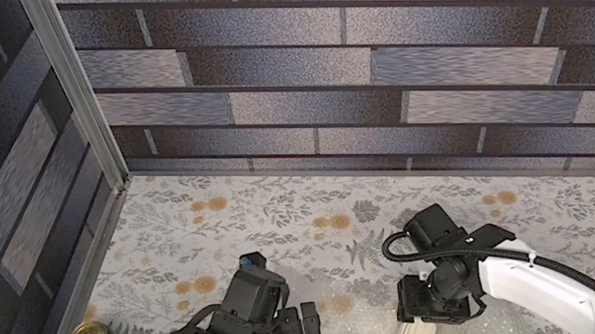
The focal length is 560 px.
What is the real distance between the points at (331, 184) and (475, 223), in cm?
31.8
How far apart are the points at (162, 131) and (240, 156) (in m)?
0.17
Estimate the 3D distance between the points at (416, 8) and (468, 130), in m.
0.31
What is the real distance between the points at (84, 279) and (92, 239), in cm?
10.2
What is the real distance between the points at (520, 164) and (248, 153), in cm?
60.9
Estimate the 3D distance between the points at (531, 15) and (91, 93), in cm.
84.8
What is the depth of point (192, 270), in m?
1.08
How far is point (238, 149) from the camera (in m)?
1.23
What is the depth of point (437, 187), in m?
1.22
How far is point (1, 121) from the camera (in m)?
0.88
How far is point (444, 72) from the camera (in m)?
1.09
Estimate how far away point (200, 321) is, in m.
0.65
